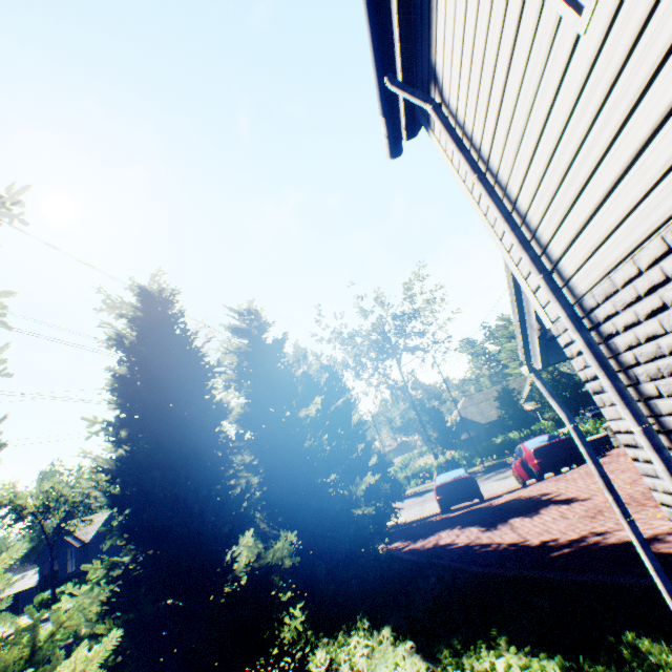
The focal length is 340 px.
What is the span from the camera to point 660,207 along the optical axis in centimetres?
167

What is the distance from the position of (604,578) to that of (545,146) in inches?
244

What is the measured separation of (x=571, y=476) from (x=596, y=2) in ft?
43.8

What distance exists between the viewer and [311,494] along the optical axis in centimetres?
1162

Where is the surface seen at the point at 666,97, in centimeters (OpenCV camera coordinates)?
(142, -103, 145)

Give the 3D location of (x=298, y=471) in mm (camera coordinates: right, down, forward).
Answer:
(-1252, 4569, 11289)

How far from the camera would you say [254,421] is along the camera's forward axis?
12289 mm

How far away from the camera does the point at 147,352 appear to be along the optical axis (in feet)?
24.4

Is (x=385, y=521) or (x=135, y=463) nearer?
(x=135, y=463)

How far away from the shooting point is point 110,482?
6.45 m

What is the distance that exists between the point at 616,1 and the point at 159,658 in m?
9.55

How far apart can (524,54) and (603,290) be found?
5.33 ft

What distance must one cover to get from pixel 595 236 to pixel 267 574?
7.53 meters

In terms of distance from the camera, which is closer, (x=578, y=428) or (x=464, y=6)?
(x=464, y=6)

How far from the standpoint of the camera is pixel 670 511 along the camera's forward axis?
2607mm

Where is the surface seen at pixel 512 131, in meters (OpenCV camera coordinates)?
(1.36, -1.57, 2.58)

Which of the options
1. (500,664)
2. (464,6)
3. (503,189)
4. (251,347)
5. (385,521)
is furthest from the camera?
(385,521)

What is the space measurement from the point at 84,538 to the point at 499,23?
76.6 metres

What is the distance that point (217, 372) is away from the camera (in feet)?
25.8

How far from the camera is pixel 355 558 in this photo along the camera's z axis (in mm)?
10805

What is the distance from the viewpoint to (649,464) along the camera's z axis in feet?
8.60

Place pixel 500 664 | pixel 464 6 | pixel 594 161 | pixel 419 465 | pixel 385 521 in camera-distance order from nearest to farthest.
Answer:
1. pixel 594 161
2. pixel 464 6
3. pixel 500 664
4. pixel 385 521
5. pixel 419 465

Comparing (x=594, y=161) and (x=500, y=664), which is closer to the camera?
(x=594, y=161)
